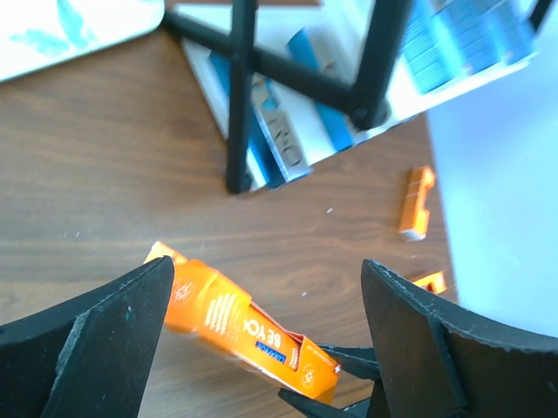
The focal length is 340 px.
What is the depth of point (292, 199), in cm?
49.4
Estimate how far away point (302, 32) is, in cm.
49.4
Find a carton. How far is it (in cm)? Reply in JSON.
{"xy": [236, 323], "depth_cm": 21.4}
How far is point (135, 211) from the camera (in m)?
0.356
